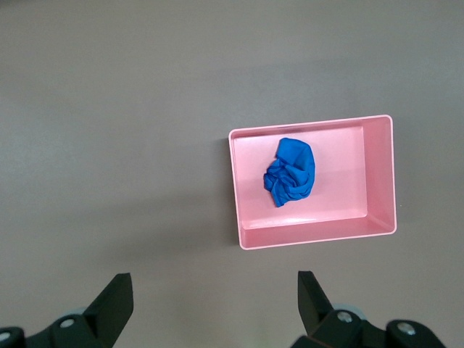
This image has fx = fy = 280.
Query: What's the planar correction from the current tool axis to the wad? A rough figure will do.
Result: Right by 14 cm / up by 2 cm
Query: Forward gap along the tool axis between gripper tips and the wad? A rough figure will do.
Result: Roughly 43 cm
